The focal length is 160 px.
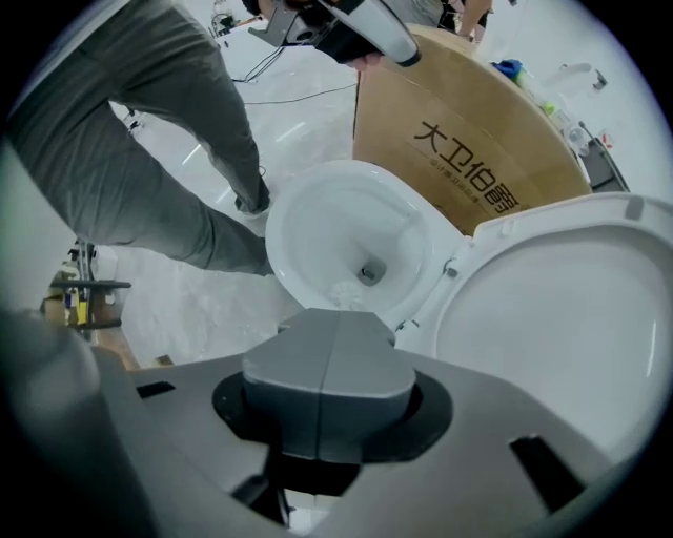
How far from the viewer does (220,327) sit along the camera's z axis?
0.691 meters

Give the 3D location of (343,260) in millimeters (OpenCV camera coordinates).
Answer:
(24, -18, 493)

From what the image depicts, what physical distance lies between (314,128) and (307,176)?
80.5cm

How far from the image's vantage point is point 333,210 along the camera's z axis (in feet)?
1.370

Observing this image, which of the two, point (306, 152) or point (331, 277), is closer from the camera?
point (331, 277)

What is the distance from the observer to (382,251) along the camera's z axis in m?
0.470

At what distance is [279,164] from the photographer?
79.6 cm

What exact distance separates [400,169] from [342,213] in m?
0.301

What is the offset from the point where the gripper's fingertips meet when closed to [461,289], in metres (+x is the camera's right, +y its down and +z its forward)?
(0.205, -0.016, 0.105)

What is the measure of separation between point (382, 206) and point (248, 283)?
2.203 feet

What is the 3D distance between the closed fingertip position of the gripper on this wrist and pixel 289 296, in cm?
62.2

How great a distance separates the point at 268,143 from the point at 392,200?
0.953 meters

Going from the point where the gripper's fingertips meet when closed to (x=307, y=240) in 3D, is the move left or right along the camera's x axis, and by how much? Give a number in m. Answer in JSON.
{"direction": "left", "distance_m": 0.064}

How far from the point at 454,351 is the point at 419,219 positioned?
291mm

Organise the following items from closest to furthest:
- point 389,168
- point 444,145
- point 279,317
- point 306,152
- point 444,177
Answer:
1. point 444,145
2. point 444,177
3. point 389,168
4. point 279,317
5. point 306,152

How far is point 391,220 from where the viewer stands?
405 millimetres

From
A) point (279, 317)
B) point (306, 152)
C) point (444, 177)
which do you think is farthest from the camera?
point (306, 152)

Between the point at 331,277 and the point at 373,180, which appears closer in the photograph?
the point at 373,180

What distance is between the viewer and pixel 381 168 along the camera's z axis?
335 mm

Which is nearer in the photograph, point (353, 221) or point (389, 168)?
point (353, 221)

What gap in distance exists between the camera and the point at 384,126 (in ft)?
1.296

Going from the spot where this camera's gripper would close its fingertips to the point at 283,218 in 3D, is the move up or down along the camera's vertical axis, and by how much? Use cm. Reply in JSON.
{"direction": "up", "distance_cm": 15.9}

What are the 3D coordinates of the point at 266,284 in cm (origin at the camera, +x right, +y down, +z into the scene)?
(-32.2, 8.6, 70.4)

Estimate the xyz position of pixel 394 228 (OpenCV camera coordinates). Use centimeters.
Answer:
(16.0, -10.2, 41.1)

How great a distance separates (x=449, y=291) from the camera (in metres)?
0.248

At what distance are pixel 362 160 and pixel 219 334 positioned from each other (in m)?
1.083

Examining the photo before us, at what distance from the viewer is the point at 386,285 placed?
437 millimetres
